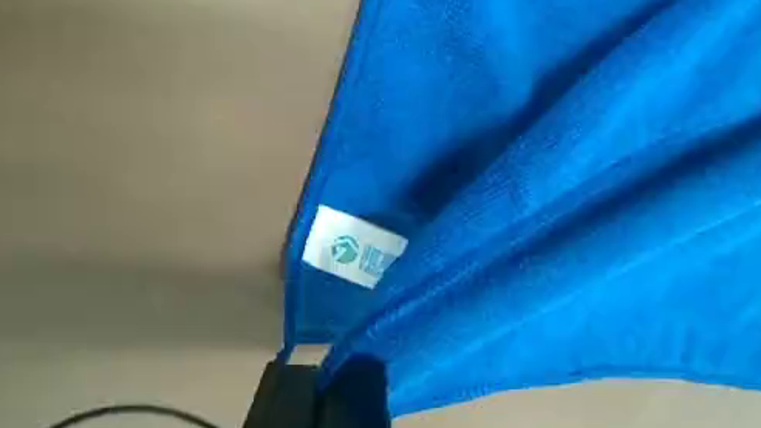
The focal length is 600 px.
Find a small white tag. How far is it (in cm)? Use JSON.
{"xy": [350, 247], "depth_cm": 21.3}
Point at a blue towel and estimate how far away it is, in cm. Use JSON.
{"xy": [594, 104], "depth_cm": 21.3}
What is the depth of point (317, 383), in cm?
13.3
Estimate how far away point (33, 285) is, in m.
0.186
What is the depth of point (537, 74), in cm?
20.7
